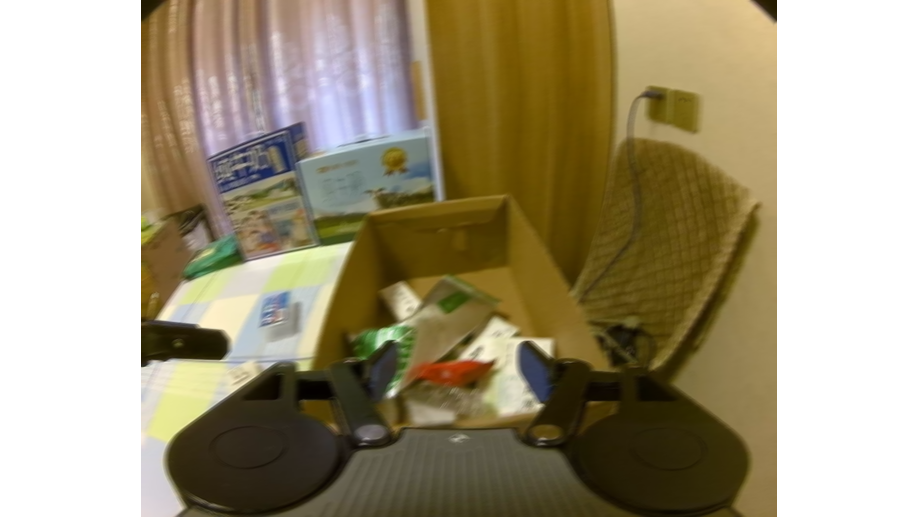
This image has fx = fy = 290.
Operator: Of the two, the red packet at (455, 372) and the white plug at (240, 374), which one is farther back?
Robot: the white plug
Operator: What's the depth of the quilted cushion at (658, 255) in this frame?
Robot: ~55.3 centimeters
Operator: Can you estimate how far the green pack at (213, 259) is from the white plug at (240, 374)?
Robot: ~45.1 centimeters
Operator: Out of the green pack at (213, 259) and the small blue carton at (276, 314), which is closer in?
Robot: the small blue carton
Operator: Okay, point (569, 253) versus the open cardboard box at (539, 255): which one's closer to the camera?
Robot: the open cardboard box at (539, 255)
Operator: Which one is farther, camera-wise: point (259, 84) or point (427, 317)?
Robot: point (259, 84)
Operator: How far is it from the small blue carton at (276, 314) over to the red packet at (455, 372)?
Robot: ~31.4 centimeters
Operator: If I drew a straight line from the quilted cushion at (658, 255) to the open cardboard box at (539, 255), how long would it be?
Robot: ~43.3 centimeters
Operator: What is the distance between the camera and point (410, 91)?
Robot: ~122.3 centimeters
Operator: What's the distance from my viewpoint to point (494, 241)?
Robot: ~46.5 centimeters
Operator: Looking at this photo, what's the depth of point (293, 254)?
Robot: ~61.0 centimeters
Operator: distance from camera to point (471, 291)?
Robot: ~37.3 centimeters
